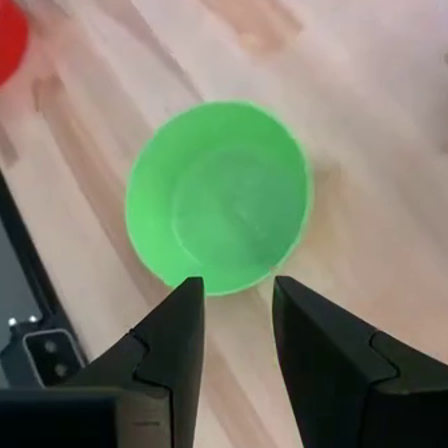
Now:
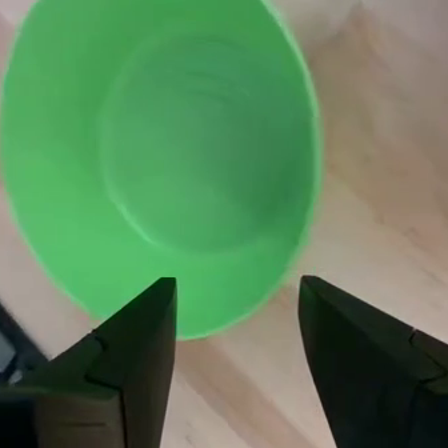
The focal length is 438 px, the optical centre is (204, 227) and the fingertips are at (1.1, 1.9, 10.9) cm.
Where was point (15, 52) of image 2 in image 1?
[150, 145]
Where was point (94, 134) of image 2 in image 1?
[175, 186]
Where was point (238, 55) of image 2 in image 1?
[269, 171]
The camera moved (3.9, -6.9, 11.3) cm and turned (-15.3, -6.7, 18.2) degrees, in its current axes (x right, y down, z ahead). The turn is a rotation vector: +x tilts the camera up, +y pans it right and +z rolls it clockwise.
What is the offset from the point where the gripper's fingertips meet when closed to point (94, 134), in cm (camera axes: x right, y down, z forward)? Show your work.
Same point in image 1: (175, 186)
Lens distortion: small
With the camera's turn undone = (175, 186) rotated by (15.3, 6.7, -18.2) degrees = (194, 68)
Shift in x = 194 - 94 = 100 px
Pixels from centre = 194 - 204 = -10 px
Depth = (focal length × move right - pixels from centre × move ahead) / shift = (438 × 3.9 - (-10) × 11.3) / 100 = (1708.2 - (-113)) / 100 = 1821.2 / 100 = 18.2 cm
Right of the camera = (x - centre x) × depth / focal length = (94 - 204) × 18.2 / 438 = -4.6 cm
Down from the camera = (y - centre y) × depth / focal length = (134 - 227) × 18.2 / 438 = -3.9 cm
Offset = (right, down, depth) - fingertips = (-4.6, -3.9, 18.2) - (1.1, 1.9, 10.9) = (-5.7, -5.8, 7.3) cm
Between the fingers? no
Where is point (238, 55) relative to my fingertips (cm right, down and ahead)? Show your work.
Same point in image 1: (269, 171)
Lens distortion: small
With the camera's turn undone = (269, 171) rotated by (15.3, 6.7, -18.2) degrees = (286, 15)
Shift in x = 286 - 238 = 48 px
Pixels from centre = 286 - 204 = 82 px
Depth = (focal length × move right - pixels from centre × move ahead) / shift = (438 × 3.9 - 82 × 11.3) / 48 = (1708.2 - 926.6) / 48 = 781.6 / 48 = 16.3 cm
Right of the camera = (x - centre x) × depth / focal length = (238 - 204) × 16.3 / 438 = 1.3 cm
Down from the camera = (y - centre y) × depth / focal length = (55 - 227) × 16.3 / 438 = -6.4 cm
Offset = (right, down, depth) - fingertips = (1.3, -6.4, 16.3) - (1.1, 1.9, 10.9) = (0.2, -8.3, 5.4) cm
Between the fingers? no
